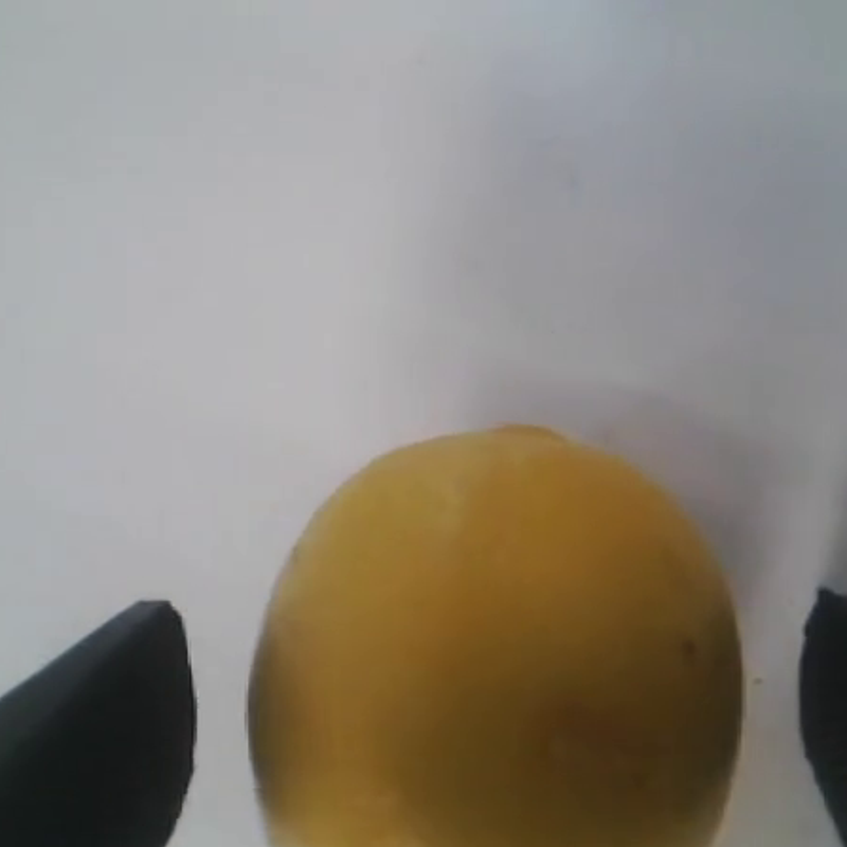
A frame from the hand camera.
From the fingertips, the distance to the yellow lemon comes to 2.3 cm.
